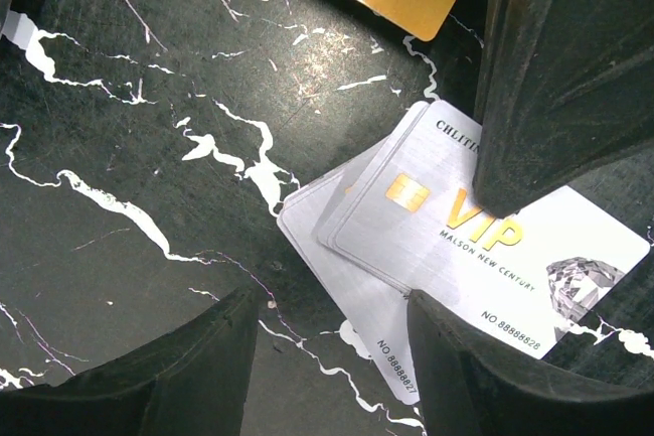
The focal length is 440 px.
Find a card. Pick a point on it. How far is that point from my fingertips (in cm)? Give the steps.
Where the fingertips would meet: at (330, 297), depth ≈ 14.9 cm
Card: at (521, 271), depth ≈ 14.2 cm
Forward = object depth - fingertip depth = 14.2 - 14.9 = -0.7 cm
Right of the fingertips ≈ 6.3 cm
Down from the fingertips ≈ -0.9 cm
Straight-line distance = √(forward² + right² + down²) = √((-0.7)² + 6.3² + (-0.9)²) = 6.4 cm
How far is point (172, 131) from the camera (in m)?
0.156
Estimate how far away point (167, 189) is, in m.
0.161
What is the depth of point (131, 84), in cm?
15.3
